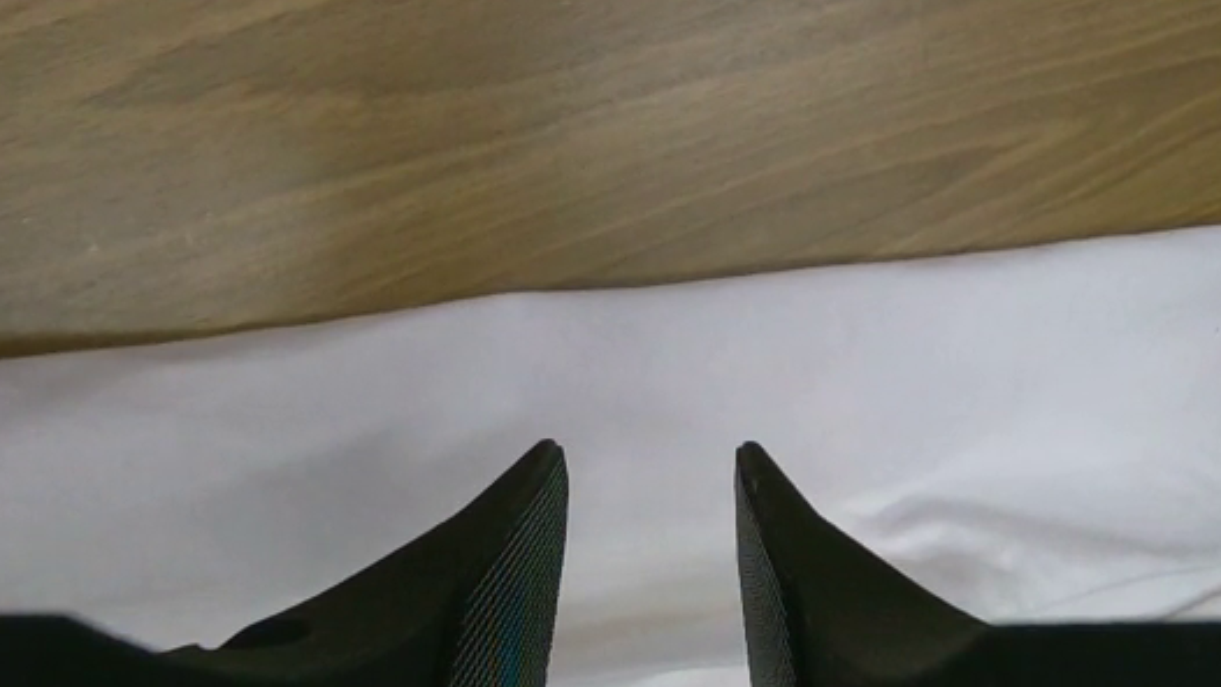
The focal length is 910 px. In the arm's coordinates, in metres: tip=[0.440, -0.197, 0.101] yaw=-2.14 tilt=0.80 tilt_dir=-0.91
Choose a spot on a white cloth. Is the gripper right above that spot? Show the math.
White cloth: at (1150, 423)
Spot straight below the gripper: (556, 386)
Gap right in the image ≈ 0.191 m
Gap up in the image ≈ -0.025 m
Image right, in the arm's axes = (cos(yaw), sin(yaw)) = (cos(-2.14), sin(-2.14)) = (-0.539, -0.842)
Image up, in the arm's axes = (-sin(yaw), cos(yaw)) = (0.842, -0.539)
Move = gap right × image right + gap up × image up = 0.191 × (-0.539, -0.842) + (-0.025) × (0.842, -0.539) = (-0.124, -0.147) m
Goal = tip + move = (0.440, -0.197) + (-0.124, -0.147) = (0.316, -0.344) m
Length of the move = √((-0.124)² + (-0.147)²) = 0.192 m
Lined up (within 0.02 m)? 0.192 ≥ 0.02, so no
